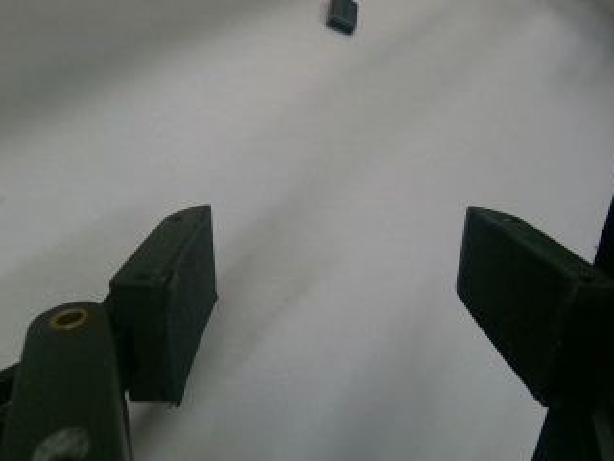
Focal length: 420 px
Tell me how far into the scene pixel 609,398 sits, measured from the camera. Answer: Its depth is about 67 millimetres.
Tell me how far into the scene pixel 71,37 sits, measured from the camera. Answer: Its depth is about 151 millimetres.
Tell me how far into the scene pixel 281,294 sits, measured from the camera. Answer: Its depth is about 141 millimetres.
